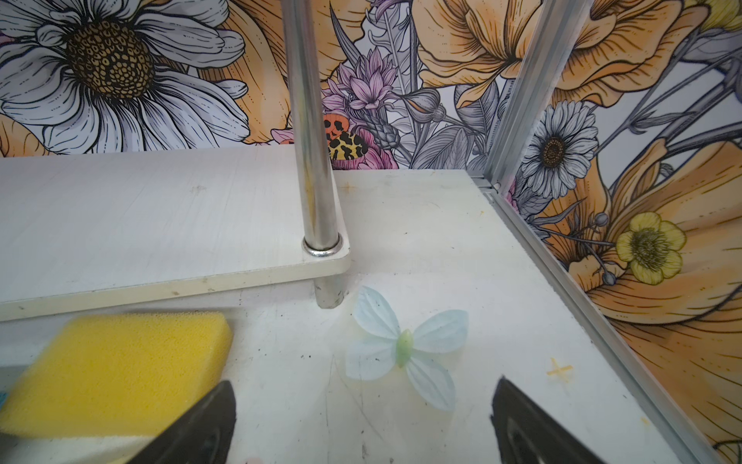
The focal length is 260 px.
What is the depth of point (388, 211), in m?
0.35
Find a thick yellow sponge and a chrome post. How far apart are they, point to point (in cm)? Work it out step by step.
Thick yellow sponge: at (122, 372), depth ≈ 16.9 cm
Chrome post: at (323, 240), depth ≈ 19.0 cm
Difference across the image ≈ 15.1 cm
Depth difference = 19.0 - 16.9 = 2.1 cm
Straight-line distance = sqrt(difference across the image^2 + depth difference^2) = sqrt(15.1^2 + 2.1^2) = 15.2 cm
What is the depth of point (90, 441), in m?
0.16
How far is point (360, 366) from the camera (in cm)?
20.6
